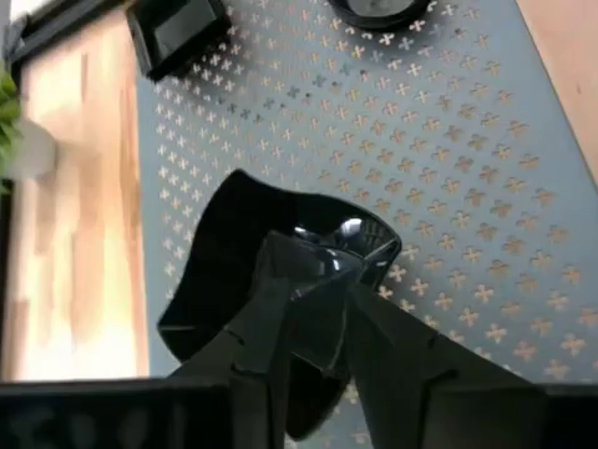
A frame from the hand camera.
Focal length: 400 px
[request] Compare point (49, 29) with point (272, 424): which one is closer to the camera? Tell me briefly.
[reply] Point (272, 424) is nearer the lens.
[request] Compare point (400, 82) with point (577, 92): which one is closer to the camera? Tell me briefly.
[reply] Point (400, 82) is nearer the lens.
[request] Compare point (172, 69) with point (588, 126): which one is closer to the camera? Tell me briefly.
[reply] Point (172, 69) is nearer the lens.
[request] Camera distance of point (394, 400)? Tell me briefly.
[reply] Somewhere near 7.1 cm.
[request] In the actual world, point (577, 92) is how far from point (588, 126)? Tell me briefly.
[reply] My estimate is 3.4 cm.
